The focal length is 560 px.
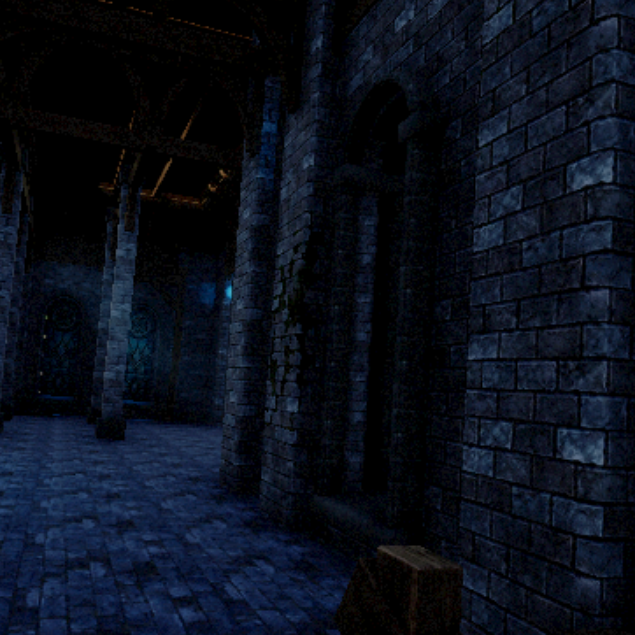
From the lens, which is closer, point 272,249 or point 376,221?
point 376,221

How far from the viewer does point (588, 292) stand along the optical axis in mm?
3296

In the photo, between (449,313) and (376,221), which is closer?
(449,313)

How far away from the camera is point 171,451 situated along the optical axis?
40.8ft

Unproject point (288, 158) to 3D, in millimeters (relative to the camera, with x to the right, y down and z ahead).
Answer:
(-437, -2104, 7666)

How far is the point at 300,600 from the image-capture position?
4.28 metres

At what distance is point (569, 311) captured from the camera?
11.1 feet

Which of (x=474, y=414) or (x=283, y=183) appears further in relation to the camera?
(x=283, y=183)

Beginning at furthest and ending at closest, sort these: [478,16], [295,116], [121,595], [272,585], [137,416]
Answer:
[137,416], [295,116], [478,16], [272,585], [121,595]

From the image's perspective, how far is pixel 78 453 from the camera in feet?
35.2

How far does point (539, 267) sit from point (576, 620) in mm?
1932

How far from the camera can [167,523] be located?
20.0 feet

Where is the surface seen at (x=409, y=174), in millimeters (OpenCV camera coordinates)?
(733, -1194, 5019)

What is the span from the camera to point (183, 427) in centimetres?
1956

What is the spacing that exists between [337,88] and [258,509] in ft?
17.8

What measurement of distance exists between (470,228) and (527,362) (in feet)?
4.68

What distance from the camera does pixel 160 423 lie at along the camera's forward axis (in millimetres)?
20233

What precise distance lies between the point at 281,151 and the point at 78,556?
21.2 ft

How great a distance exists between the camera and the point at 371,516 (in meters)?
5.00

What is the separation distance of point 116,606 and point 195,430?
50.0ft

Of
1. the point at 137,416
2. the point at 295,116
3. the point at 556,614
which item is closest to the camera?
the point at 556,614

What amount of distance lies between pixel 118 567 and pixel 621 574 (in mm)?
3597

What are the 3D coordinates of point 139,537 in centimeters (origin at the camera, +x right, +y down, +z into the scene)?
(-183, 226, 541)
